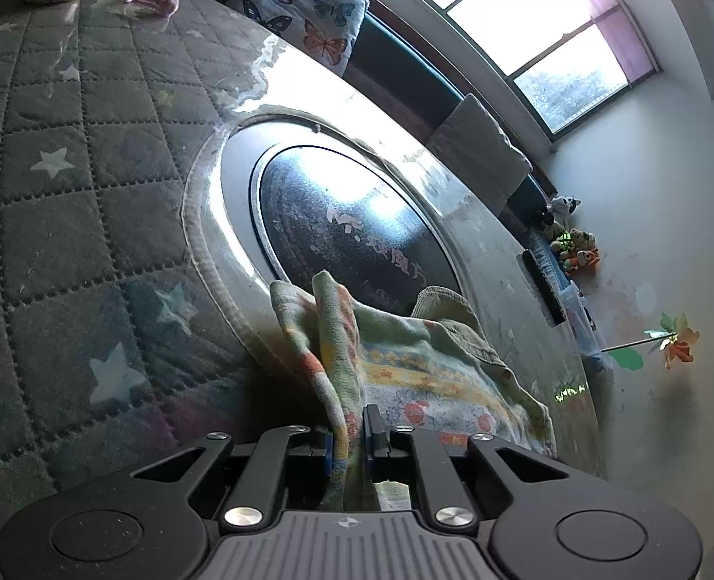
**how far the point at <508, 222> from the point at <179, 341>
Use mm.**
2220 millimeters

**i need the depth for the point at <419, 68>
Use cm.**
154.4 centimeters

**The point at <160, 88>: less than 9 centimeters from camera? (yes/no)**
No

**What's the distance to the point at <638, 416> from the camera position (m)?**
1.238 meters

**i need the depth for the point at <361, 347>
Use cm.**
19.2 centimeters

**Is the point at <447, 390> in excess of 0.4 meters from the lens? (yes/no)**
No

